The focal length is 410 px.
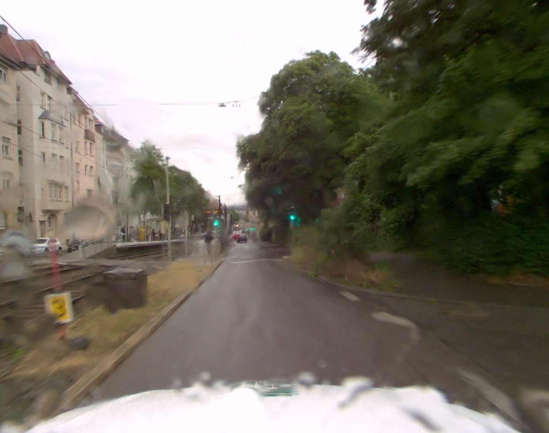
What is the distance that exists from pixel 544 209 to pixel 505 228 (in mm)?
1118

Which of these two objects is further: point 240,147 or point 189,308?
point 240,147

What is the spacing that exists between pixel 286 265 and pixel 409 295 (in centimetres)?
1119

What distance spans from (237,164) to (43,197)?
2361 cm

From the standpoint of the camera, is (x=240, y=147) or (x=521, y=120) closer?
(x=521, y=120)

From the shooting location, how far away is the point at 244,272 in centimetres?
1680

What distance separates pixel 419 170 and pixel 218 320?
5.10 m

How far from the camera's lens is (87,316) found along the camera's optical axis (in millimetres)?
5485

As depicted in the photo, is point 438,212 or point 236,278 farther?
point 438,212

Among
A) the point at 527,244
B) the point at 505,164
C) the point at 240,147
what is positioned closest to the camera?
the point at 505,164

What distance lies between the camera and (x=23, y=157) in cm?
4228

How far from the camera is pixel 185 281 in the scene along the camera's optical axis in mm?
13528

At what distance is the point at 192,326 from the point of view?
6.99m

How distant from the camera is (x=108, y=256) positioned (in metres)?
32.8

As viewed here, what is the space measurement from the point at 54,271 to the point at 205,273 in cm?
1012

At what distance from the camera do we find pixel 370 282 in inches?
419

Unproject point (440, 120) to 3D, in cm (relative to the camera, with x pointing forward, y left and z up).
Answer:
(880, -342, 196)

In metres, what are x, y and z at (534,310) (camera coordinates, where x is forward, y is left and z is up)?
(7.02, -4.31, -1.55)

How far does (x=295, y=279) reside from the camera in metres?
13.7

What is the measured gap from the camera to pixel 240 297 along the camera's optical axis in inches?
391

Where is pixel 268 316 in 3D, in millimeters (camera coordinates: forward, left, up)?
(7643, 128, -1844)

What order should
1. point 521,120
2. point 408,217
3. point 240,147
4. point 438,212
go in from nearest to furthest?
1. point 521,120
2. point 438,212
3. point 408,217
4. point 240,147

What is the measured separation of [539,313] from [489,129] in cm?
343
